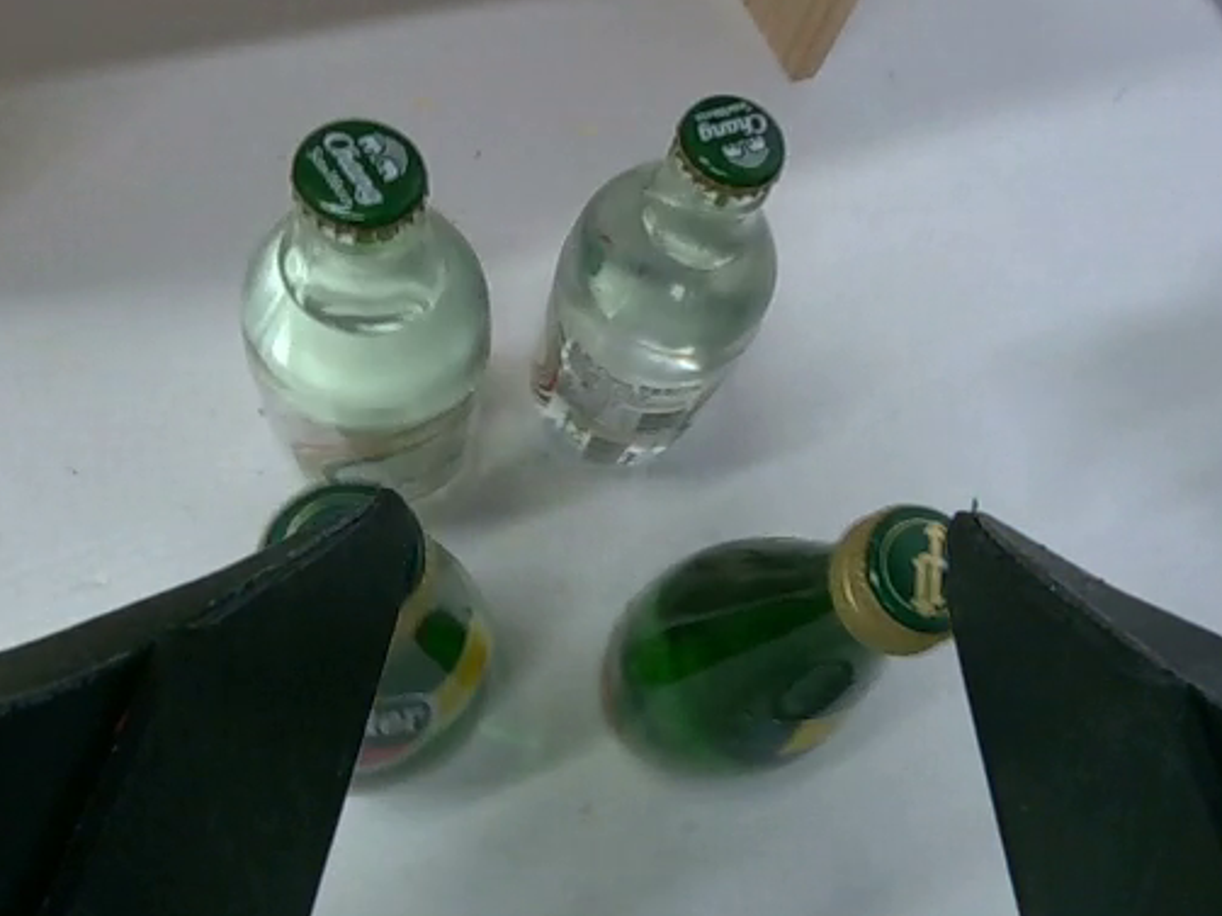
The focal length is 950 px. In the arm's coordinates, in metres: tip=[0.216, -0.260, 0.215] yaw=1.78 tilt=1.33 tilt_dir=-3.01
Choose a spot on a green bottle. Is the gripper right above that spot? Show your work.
Green bottle: at (749, 649)
Going straight down, the gripper lands at: (504, 704)
Error right in the picture ≈ 0.039 m
Error up in the picture ≈ -0.002 m
Picture right, in the arm's axes = (cos(yaw), sin(yaw)) = (cos(1.78), sin(1.78)) = (-0.208, 0.978)
Picture up, in the arm's axes = (-sin(yaw), cos(yaw)) = (-0.978, -0.208)
Move = error right * picture right + error up * picture up = 0.039 * (-0.208, 0.978) + (-0.002) * (-0.978, -0.208) = (-0.006, 0.039) m
New position = tip + move = (0.216, -0.260) + (-0.006, 0.039) = (0.210, -0.221) m
Distance to move = sqrt((-0.006)^2 + 0.039^2) = 0.039 m
Lined up (within 0.02 m)? 0.039 >= 0.02, so no
